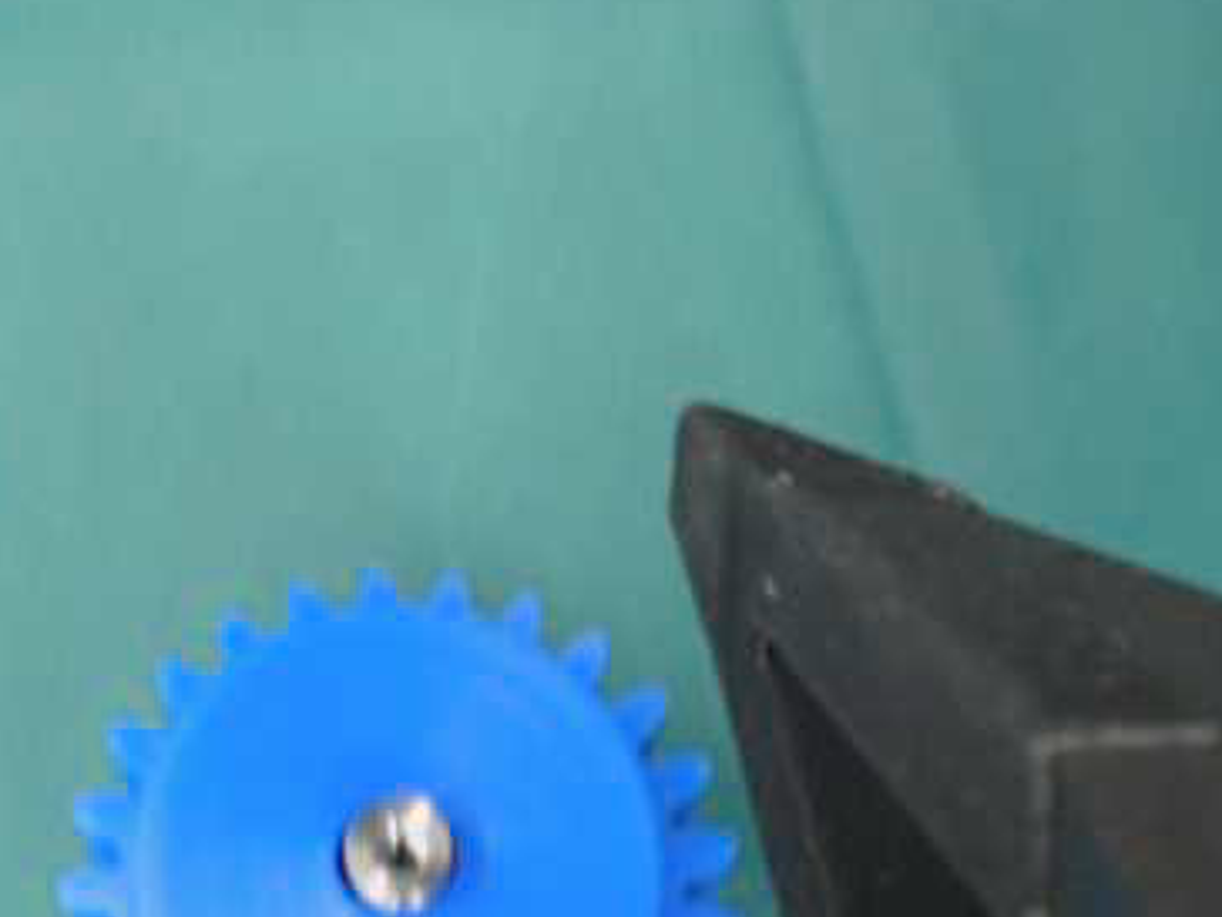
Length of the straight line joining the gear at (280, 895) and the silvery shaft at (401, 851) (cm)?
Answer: About 1.4 centimeters.
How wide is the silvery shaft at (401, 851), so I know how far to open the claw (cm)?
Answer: About 1.3 centimeters.
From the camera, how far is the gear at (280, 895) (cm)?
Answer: About 24.0 centimeters.
